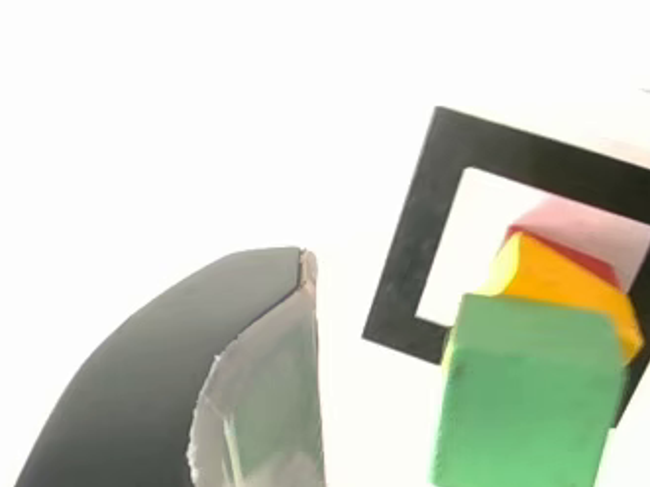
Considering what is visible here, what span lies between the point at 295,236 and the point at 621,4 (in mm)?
139

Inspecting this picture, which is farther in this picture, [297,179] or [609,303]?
[297,179]

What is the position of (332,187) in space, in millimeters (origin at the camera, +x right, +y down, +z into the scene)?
(3, -21, 298)

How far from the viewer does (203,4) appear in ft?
0.956

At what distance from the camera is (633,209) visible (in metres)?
0.273

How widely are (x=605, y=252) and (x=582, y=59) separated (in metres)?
0.068

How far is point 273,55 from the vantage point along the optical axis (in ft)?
0.951

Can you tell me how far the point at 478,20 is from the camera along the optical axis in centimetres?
27.0

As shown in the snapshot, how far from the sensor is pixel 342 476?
13.02 inches

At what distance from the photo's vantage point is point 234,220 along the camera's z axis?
311 mm

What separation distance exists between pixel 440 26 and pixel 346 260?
0.092 m

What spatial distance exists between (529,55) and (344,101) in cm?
6.6

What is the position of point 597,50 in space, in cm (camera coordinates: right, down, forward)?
(9.0, -6.3, 26.3)

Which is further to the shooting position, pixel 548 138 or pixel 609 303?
pixel 548 138

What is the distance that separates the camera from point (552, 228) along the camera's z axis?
0.923ft

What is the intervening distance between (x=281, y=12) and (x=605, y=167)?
12.7cm

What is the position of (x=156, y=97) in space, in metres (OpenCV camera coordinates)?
(-0.066, -0.056, 0.306)

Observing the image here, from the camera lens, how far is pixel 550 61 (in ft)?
0.877

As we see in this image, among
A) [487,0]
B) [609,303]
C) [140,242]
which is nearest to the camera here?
[609,303]

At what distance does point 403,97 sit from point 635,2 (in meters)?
0.080

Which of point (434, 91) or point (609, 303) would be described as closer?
point (609, 303)

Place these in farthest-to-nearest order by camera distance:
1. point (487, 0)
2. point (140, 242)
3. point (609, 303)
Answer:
1. point (140, 242)
2. point (487, 0)
3. point (609, 303)

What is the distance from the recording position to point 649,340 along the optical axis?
0.283 meters
